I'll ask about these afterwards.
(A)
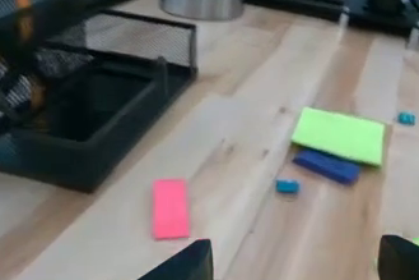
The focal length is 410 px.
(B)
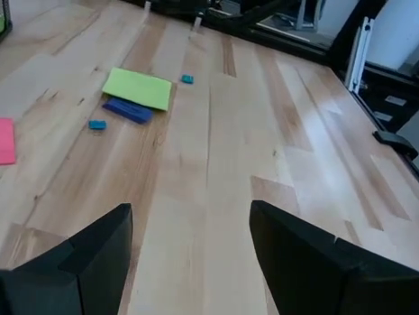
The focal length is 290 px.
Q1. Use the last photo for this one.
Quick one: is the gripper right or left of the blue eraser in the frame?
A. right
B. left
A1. A

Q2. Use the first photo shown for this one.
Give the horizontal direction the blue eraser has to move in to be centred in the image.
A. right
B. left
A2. B

